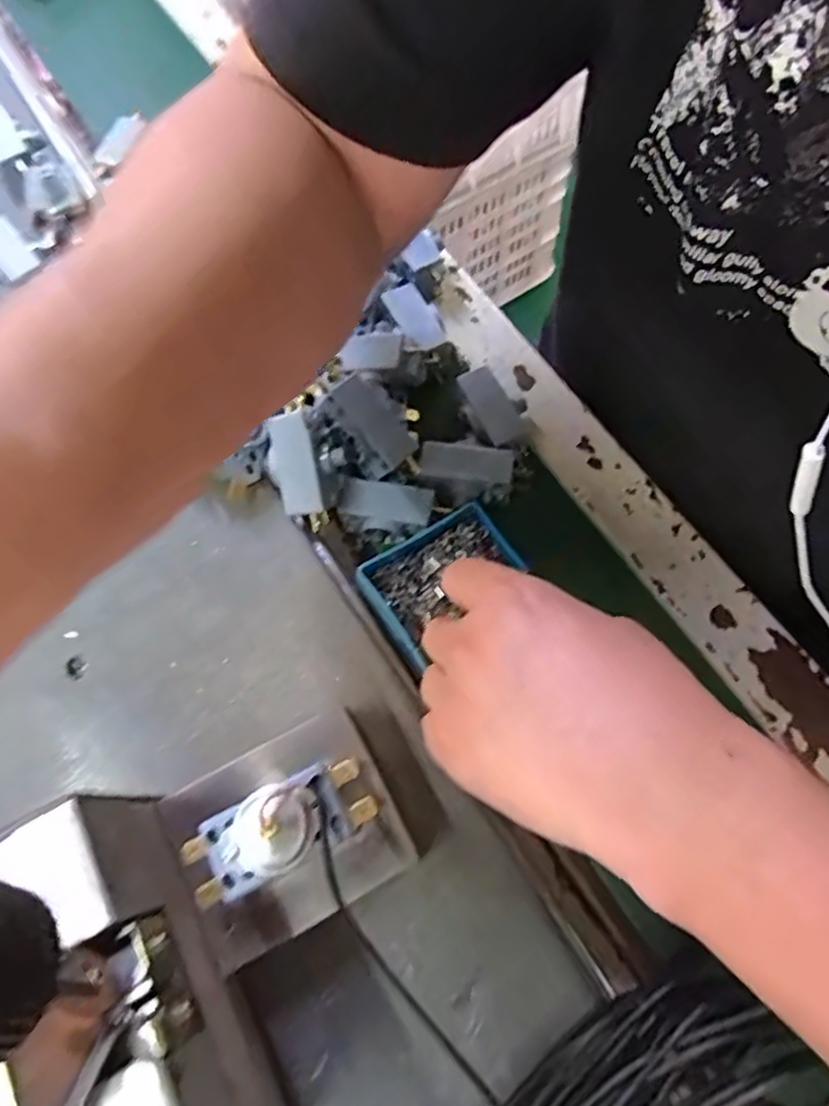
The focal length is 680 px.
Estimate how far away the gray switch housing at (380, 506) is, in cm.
33.9
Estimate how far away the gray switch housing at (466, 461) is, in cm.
34.5
